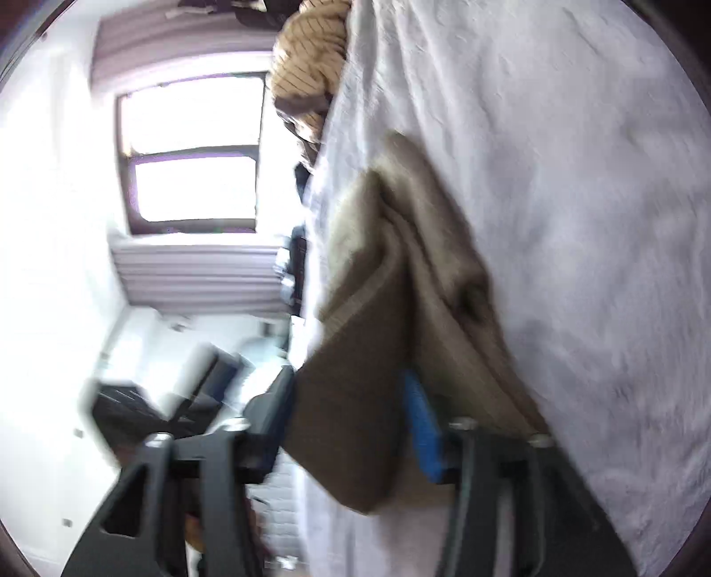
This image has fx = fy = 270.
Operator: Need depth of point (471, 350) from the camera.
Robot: about 3.9 in
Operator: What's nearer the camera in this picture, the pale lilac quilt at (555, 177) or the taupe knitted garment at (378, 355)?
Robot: the pale lilac quilt
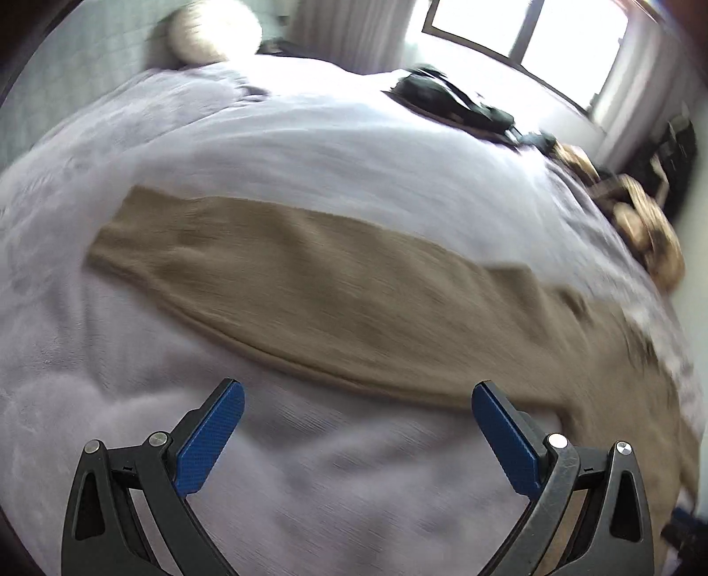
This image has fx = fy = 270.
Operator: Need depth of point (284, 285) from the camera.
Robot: about 6.0 in
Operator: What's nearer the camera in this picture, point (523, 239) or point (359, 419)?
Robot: point (359, 419)
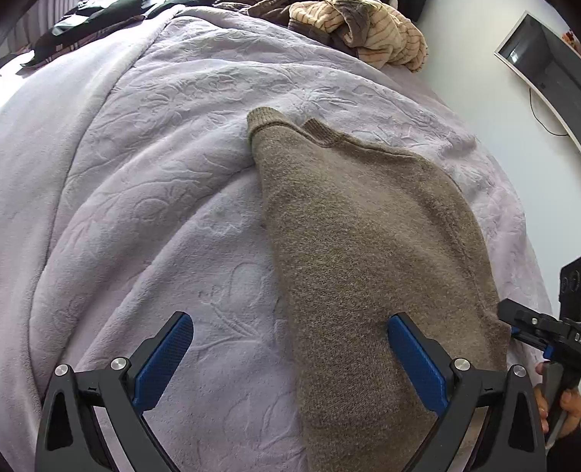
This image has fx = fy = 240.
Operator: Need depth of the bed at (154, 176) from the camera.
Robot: about 5.6 in
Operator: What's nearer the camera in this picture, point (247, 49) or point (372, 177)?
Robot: point (372, 177)
